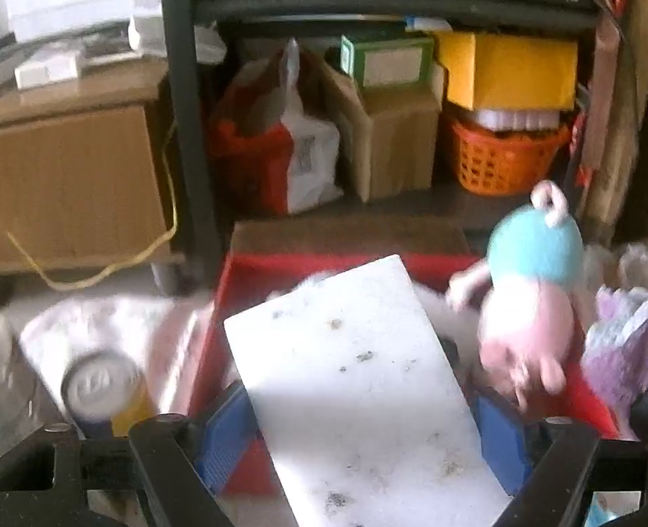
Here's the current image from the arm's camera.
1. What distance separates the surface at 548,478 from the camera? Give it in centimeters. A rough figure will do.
roughly 7 centimeters
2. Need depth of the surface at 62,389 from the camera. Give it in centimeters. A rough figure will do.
roughly 27 centimeters
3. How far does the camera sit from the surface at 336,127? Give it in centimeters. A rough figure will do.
roughly 77 centimeters
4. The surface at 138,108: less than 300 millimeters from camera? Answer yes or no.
no
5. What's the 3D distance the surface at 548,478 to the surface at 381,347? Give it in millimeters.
roughly 73 millimeters
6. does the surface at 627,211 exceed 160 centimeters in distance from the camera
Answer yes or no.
no
